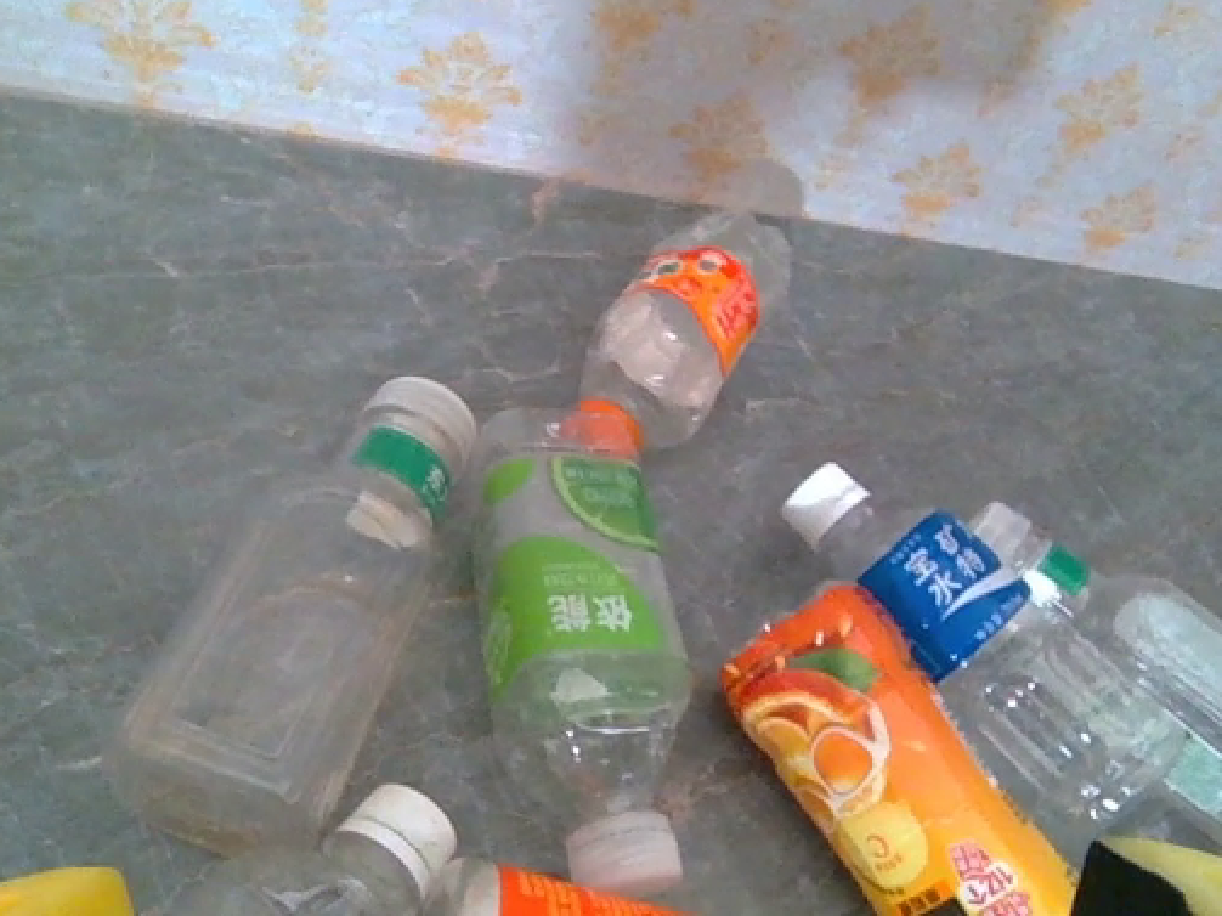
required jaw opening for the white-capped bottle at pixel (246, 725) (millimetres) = 56
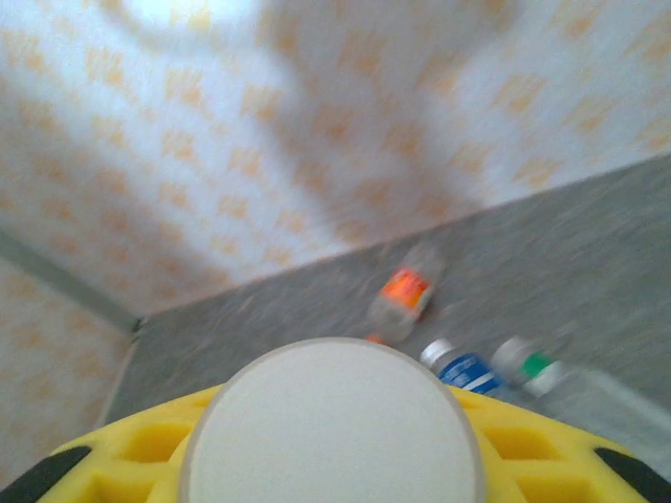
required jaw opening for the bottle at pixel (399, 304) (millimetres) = 56
